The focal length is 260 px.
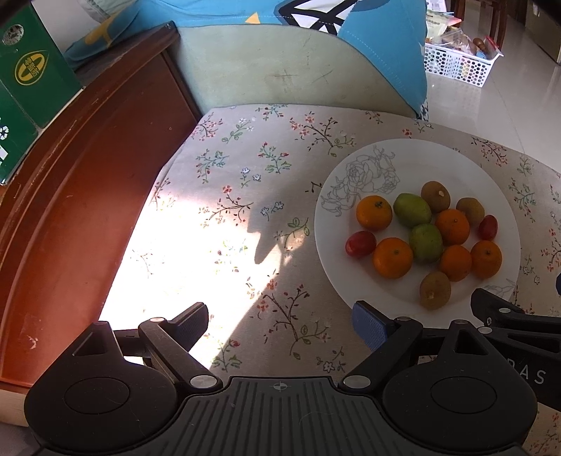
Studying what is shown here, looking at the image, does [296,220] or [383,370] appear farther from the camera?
[296,220]

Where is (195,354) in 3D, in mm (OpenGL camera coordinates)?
(-77, -101, -212)

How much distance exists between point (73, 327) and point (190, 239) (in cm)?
18.0

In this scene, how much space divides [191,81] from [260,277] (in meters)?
0.303

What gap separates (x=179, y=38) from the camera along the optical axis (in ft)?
0.825

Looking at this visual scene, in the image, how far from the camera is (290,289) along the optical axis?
22.1 cm

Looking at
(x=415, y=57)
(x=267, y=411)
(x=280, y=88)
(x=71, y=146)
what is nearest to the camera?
(x=267, y=411)

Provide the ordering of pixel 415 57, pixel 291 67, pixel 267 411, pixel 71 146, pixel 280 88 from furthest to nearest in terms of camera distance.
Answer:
pixel 280 88
pixel 291 67
pixel 415 57
pixel 71 146
pixel 267 411

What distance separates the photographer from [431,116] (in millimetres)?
746

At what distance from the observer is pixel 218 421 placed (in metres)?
0.047

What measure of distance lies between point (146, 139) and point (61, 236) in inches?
6.26

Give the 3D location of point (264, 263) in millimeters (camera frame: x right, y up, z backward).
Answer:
(-15, -19, -238)

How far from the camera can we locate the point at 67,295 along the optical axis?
21.0cm

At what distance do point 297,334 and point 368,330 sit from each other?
98 millimetres

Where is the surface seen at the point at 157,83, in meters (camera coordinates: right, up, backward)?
(-0.160, 0.205, -0.265)

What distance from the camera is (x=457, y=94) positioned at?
2.532 feet

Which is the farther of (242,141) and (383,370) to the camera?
(242,141)

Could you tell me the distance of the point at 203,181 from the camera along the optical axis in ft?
0.963

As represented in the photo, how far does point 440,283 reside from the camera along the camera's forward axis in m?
0.168

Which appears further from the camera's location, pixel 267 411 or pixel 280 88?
pixel 280 88

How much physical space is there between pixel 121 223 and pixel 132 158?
79mm

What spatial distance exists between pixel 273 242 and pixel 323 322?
0.086m

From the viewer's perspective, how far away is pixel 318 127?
29.0cm
